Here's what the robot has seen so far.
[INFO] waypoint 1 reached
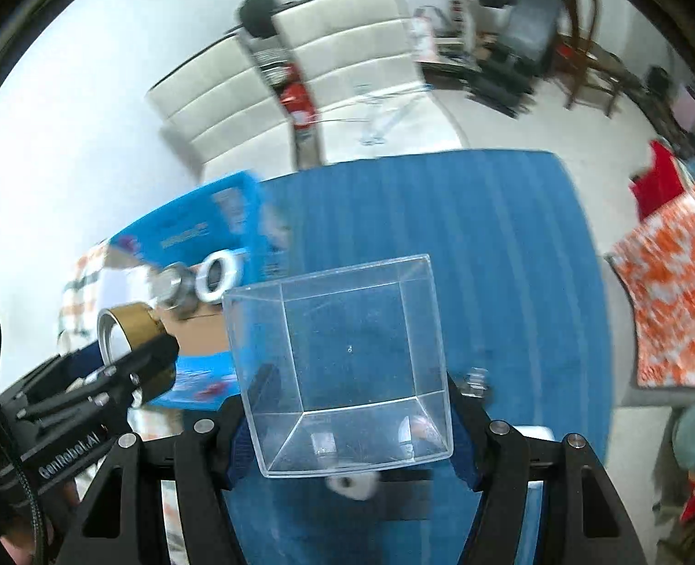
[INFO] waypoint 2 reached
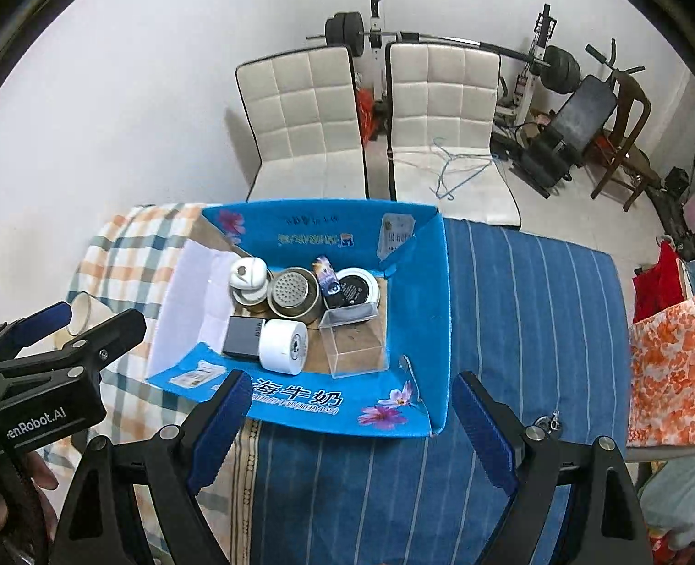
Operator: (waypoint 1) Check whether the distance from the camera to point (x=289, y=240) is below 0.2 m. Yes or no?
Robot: No.
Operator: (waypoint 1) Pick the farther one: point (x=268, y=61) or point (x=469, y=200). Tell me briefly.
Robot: Farther: point (x=268, y=61)
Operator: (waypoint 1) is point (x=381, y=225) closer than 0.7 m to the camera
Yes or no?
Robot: Yes.
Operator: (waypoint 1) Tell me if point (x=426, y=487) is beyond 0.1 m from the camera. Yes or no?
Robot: Yes.
